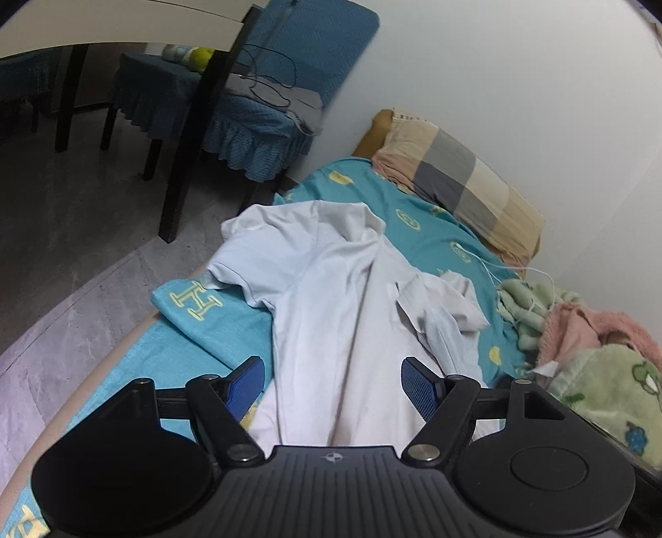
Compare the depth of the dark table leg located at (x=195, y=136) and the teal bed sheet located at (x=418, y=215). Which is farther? The teal bed sheet is more distant.
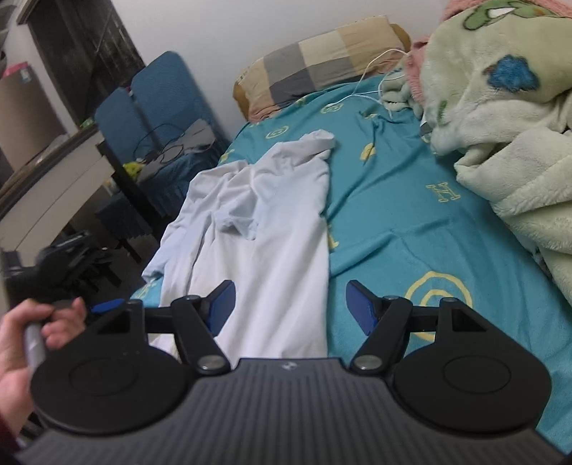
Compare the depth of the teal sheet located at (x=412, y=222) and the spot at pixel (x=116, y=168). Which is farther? The spot at pixel (x=116, y=168) is more distant.
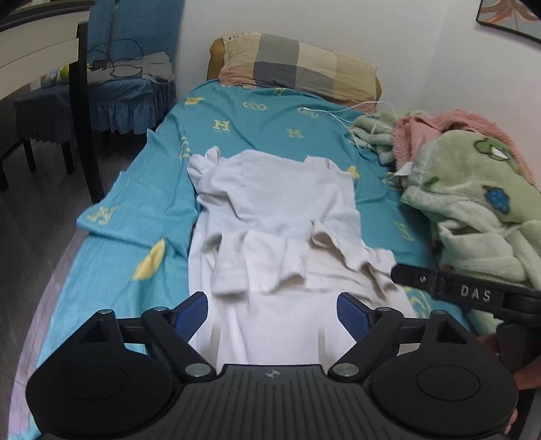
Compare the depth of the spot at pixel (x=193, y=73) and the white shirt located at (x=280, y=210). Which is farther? The spot at pixel (x=193, y=73) is more distant.
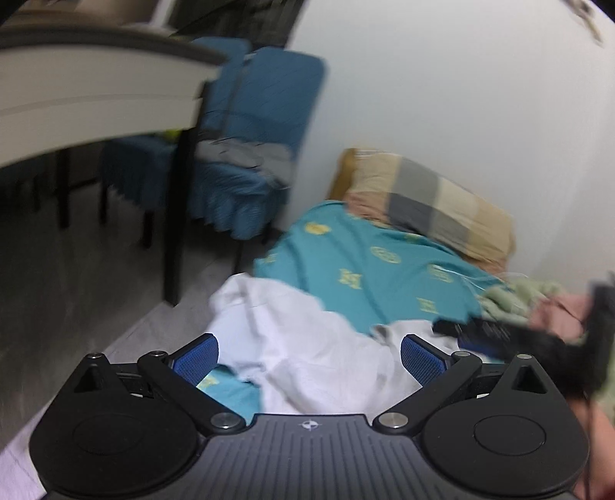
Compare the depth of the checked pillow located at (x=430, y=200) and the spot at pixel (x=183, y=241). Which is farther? The checked pillow located at (x=430, y=200) is more distant.
